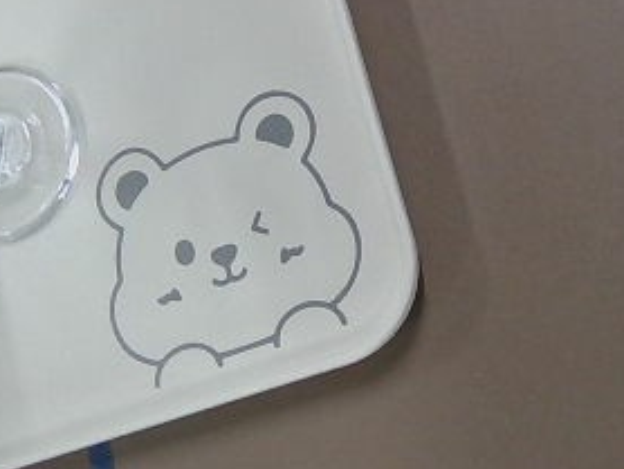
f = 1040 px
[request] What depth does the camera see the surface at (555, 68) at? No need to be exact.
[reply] approximately 13 inches
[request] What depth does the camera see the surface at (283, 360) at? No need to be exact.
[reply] approximately 14 inches
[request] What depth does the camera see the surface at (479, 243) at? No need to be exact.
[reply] approximately 14 inches
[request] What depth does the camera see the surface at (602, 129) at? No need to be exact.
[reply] approximately 13 inches
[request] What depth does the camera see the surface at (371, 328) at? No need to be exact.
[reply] approximately 14 inches
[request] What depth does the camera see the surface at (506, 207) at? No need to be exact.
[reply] approximately 13 inches
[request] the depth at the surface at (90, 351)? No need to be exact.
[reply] approximately 16 inches
